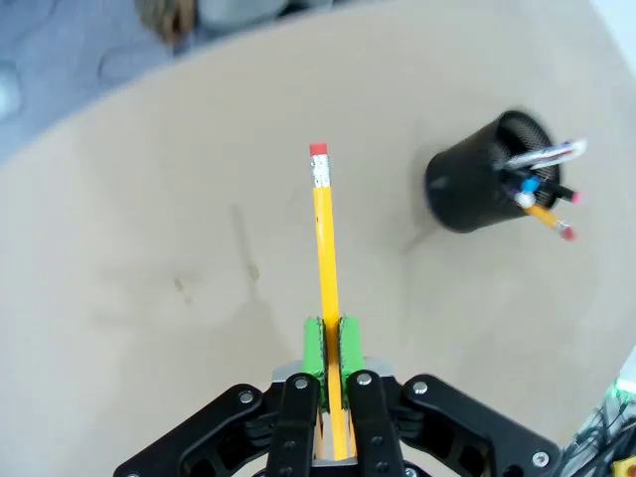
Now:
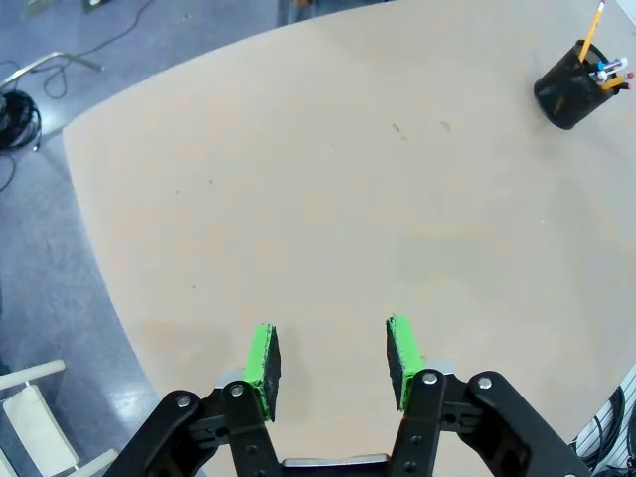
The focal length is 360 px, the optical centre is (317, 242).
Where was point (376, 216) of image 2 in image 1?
[154, 406]
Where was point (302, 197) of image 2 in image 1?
[76, 383]
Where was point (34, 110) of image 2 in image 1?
out of view
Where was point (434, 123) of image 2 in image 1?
[236, 273]
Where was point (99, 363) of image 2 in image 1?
hidden
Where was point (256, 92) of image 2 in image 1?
[23, 247]
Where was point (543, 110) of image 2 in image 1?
[433, 210]
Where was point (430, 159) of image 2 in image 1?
[225, 329]
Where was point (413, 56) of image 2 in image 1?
[221, 156]
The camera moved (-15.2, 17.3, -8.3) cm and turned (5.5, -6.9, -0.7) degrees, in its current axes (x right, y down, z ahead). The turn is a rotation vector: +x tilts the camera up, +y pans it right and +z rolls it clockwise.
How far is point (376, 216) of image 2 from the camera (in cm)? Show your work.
In image 1: (154, 406)
Lens distortion: too large to triangulate
Depth ≈ 32.5 cm
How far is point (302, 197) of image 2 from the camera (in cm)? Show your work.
In image 1: (76, 383)
Lens distortion: too large to triangulate
Depth ≈ 32.0 cm
